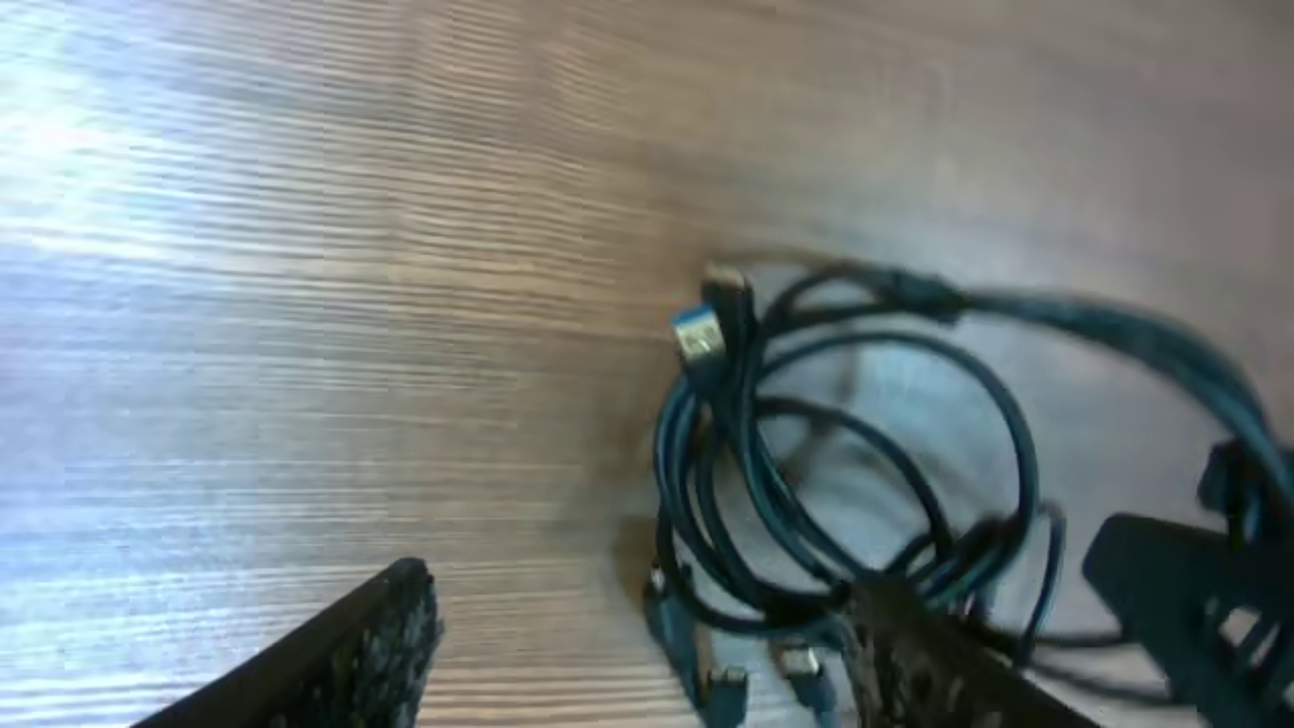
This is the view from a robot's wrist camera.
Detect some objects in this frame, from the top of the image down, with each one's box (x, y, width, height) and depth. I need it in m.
black USB cable: [653, 263, 641, 443]; 0.199 m
black plastic part: [877, 269, 89, 55]; 0.237 m
black plastic part: [702, 275, 54, 75]; 0.212 m
black plastic part: [1197, 439, 97, 105]; 0.153 m
black plastic part: [643, 580, 61, 132]; 0.233 m
black plastic part: [787, 665, 50, 51]; 0.257 m

